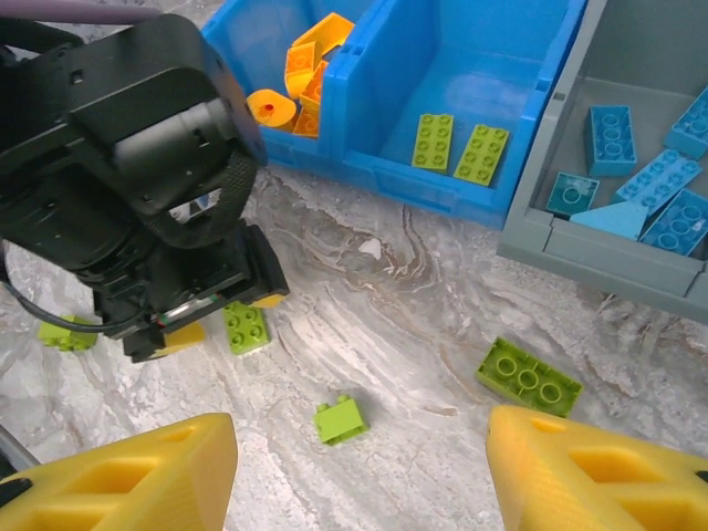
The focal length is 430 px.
**Question:** how far away is pixel (524,293) from the camera in this shot
Give it in centimetres.
**Answer:** 34.3

**Question:** Of pixel (319,358) and pixel (250,30), which one is farther from the camera?
**Answer:** pixel (250,30)

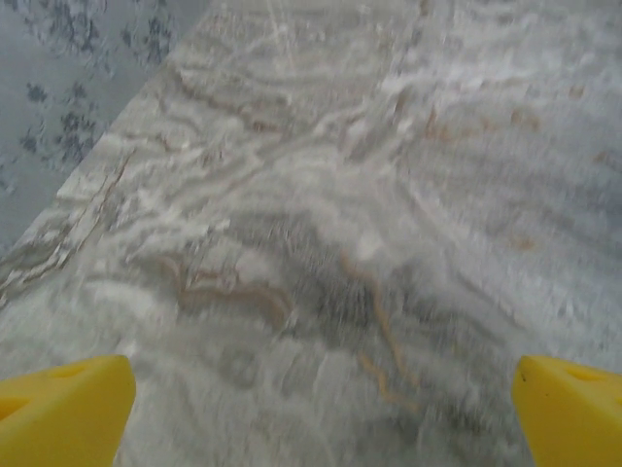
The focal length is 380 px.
**Question:** how far away is pixel (168,320) from the camera in this shot
Give it in centimetres.
**Answer:** 16.9

**Question:** Of pixel (564,216) and pixel (567,371), which one is farther from the camera?
**Answer:** pixel (564,216)

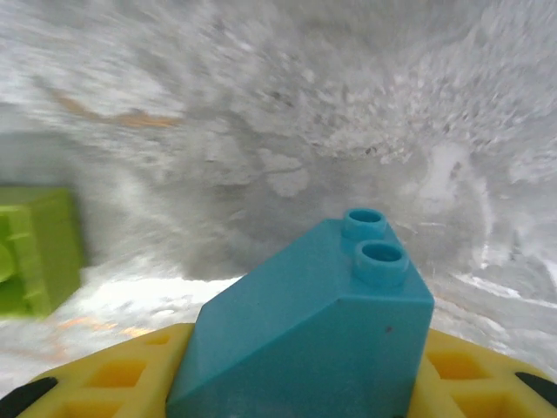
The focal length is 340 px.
**Question:** how far away is pixel (540,48) from the camera in this shot
Give it in centimetres.
**Answer:** 8.9

**Question:** Of pixel (512,334) and pixel (8,304), which one is farther from the camera?
**Answer:** pixel (512,334)

